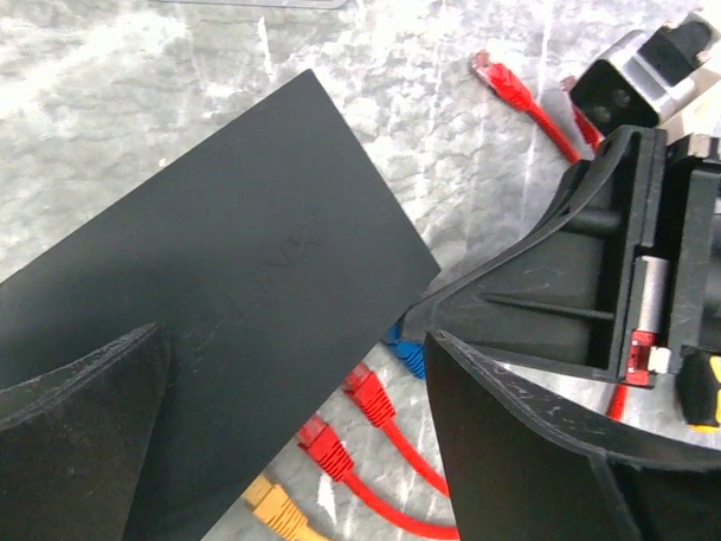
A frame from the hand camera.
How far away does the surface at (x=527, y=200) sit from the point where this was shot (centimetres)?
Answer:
30
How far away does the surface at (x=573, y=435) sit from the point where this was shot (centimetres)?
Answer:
8
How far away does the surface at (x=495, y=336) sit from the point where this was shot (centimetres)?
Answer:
21
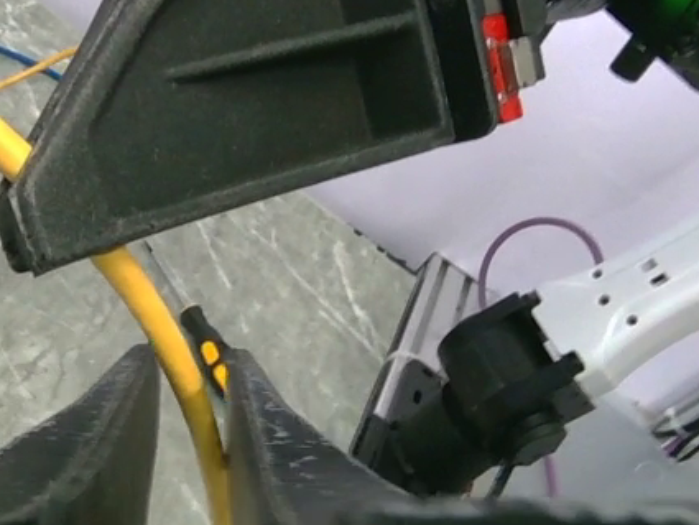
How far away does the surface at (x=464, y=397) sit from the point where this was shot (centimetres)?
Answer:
46
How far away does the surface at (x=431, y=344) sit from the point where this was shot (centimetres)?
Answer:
66
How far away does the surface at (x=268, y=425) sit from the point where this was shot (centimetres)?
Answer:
10
